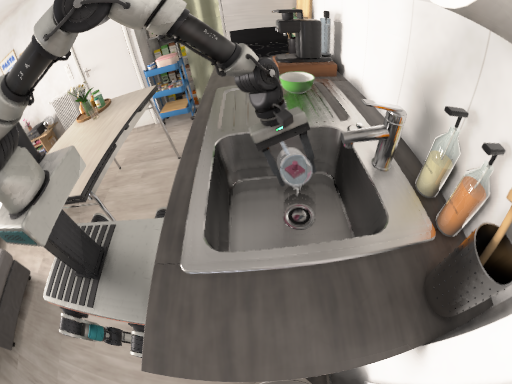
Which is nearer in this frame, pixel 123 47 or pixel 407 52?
pixel 407 52

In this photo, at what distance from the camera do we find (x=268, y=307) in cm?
30.9

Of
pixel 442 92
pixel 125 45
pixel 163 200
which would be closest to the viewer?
pixel 442 92

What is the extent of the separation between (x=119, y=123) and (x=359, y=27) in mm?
1354

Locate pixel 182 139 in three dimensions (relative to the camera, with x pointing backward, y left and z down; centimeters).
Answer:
(-232.6, 80.2, -57.3)

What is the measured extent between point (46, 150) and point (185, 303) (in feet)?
12.528

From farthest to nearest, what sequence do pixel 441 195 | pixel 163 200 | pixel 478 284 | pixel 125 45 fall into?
pixel 125 45 → pixel 163 200 → pixel 441 195 → pixel 478 284

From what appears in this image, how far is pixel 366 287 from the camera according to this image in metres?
0.308

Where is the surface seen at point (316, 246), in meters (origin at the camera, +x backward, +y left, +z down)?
(-0.368, -0.103, 0.093)

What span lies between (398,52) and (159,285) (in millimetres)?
807

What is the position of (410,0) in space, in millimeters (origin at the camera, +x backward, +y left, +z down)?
(-321, -388, -481)

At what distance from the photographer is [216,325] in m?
0.295

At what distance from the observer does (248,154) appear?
2.209 feet

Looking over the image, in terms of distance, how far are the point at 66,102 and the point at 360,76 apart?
3.348 metres

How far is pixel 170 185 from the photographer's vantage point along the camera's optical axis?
6.073 ft

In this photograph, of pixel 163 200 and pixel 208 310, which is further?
pixel 163 200

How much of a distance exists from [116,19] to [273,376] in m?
0.555

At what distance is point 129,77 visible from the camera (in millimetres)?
2177

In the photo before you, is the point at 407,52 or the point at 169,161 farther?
the point at 169,161

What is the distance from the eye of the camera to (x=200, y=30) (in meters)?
0.293

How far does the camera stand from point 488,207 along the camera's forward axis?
261 mm

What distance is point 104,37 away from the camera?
1.735 meters

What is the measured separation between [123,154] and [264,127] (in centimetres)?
243.7
